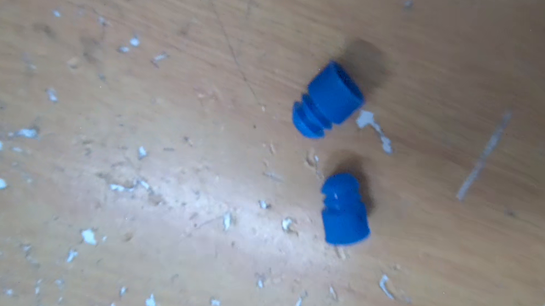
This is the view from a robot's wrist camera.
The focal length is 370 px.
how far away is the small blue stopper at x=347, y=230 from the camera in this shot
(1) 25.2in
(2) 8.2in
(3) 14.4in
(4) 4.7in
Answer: (4) 4.7in
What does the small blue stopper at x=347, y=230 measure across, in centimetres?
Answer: 1.4cm
